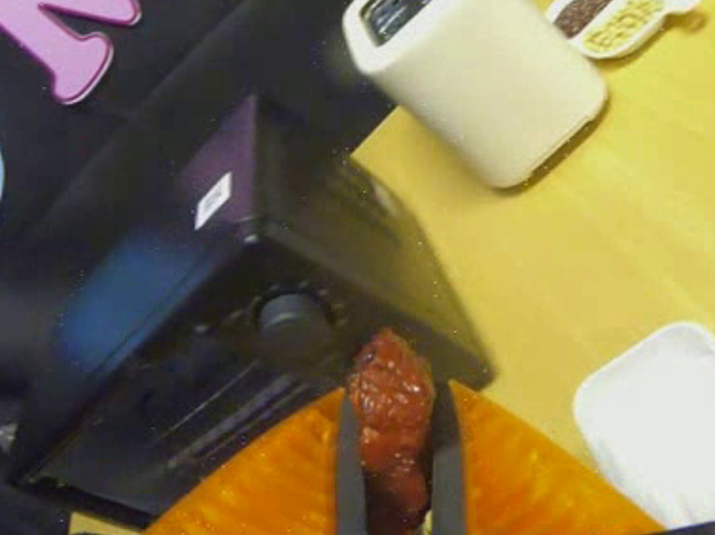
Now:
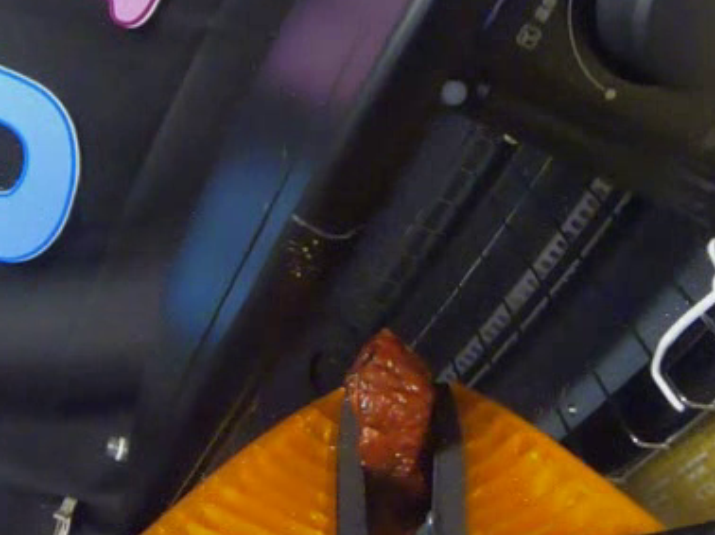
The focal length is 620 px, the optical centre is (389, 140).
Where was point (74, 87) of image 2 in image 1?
[9, 135]
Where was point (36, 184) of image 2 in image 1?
out of view
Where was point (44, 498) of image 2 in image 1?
out of view
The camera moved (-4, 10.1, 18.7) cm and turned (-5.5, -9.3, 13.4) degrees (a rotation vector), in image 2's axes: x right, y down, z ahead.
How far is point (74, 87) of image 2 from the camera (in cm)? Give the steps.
In image 1: (9, 135)
Lens distortion: too large to triangulate
Estimated depth: about 66.3 cm
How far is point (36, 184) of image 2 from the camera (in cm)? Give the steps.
In image 1: out of view, so can't triangulate
Estimated depth: about 68.8 cm
